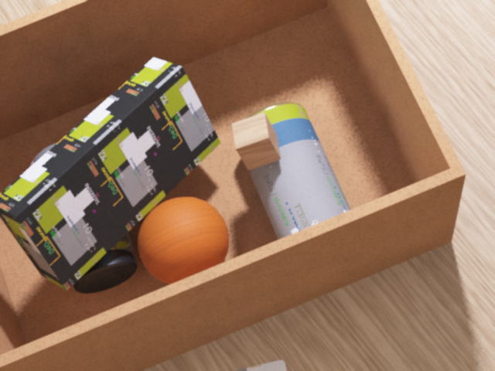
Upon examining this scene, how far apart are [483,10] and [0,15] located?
1.502 ft

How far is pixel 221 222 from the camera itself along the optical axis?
0.963 m

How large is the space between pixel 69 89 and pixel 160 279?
0.646ft

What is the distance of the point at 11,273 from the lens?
1022 mm

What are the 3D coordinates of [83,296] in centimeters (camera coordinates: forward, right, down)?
(100.8, -14.2, 9.7)

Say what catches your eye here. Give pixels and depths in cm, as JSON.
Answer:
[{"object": "can", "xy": [297, 174], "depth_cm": 95.5}, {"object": "cube", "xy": [256, 141], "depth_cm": 93.2}]

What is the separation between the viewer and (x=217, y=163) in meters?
1.037

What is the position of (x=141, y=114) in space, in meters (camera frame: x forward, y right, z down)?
(0.930, -0.085, -0.057)

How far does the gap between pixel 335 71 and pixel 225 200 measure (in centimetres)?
15.7

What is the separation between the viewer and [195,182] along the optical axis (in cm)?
103.3

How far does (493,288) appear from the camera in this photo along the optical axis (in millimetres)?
976

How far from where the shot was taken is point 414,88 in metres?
0.860

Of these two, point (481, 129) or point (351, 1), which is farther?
point (481, 129)

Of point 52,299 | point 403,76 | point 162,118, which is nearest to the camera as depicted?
point 403,76

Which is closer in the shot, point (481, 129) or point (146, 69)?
point (146, 69)

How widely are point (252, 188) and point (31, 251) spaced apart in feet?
0.694

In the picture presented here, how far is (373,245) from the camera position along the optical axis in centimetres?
90.9

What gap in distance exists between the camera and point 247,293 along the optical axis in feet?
2.936
